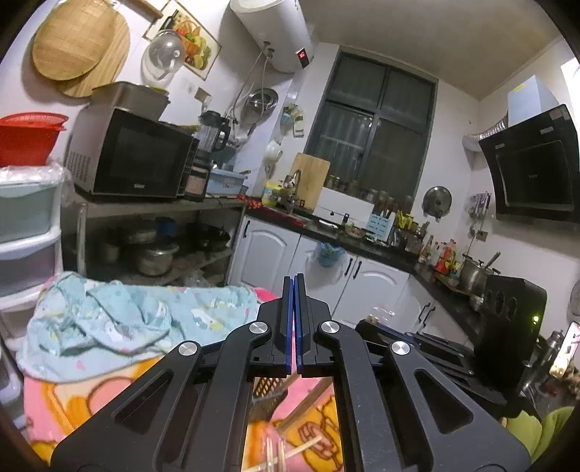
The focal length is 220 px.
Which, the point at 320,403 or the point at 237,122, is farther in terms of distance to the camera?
the point at 237,122

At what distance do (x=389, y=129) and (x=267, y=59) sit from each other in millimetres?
1339

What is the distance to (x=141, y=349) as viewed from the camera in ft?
1.11

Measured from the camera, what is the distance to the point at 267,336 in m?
0.07

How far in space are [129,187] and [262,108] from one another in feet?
4.33

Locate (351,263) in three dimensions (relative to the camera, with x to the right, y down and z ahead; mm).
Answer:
(409, 214, 1448)

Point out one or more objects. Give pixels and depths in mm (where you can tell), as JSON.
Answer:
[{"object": "crumpled light-blue cloth", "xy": [120, 320], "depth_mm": 357}, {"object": "dark slotted basket", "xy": [266, 396]}]

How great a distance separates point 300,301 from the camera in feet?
0.31

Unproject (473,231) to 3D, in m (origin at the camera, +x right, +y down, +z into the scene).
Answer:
(1.549, 0.005, 1.421)

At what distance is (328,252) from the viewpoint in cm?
134.2

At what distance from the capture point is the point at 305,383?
0.43m

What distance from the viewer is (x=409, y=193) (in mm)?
1873

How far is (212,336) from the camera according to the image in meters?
0.48

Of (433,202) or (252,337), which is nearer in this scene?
(252,337)

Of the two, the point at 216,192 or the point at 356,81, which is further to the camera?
the point at 356,81

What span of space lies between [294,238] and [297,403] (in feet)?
3.89

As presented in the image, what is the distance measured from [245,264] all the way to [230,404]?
1.62m

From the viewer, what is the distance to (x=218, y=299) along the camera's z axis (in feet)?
2.17
